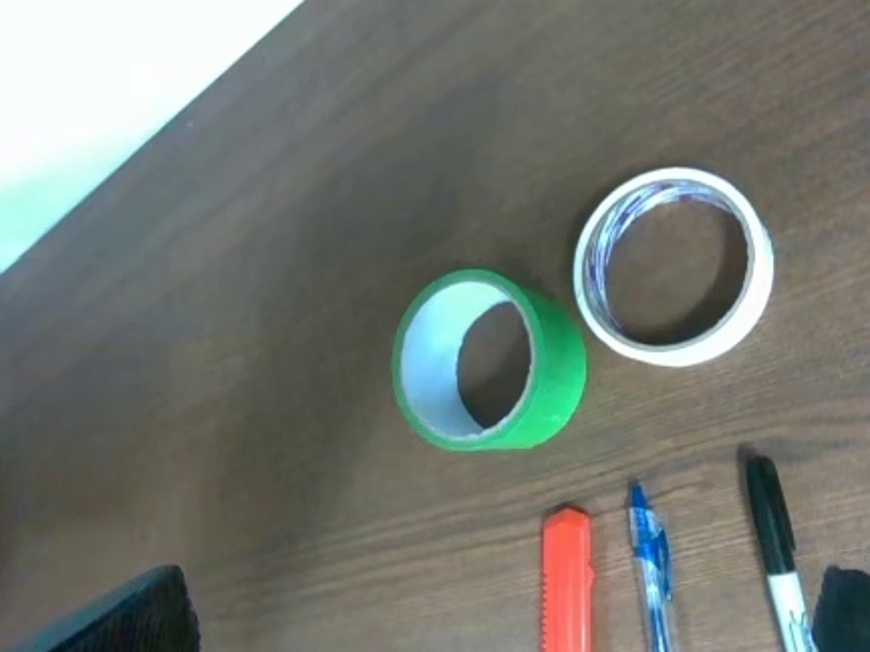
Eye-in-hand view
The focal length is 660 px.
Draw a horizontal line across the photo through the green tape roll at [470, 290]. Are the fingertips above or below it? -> Below.
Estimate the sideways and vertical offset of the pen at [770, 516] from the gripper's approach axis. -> Right: 111mm, down: 108mm.
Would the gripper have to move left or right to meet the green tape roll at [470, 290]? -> Left.
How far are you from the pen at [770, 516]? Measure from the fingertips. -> About 222mm.
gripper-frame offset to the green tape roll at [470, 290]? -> Left: 23mm, down: 37mm, forward: 251mm.
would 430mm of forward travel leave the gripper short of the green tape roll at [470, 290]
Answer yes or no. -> No.
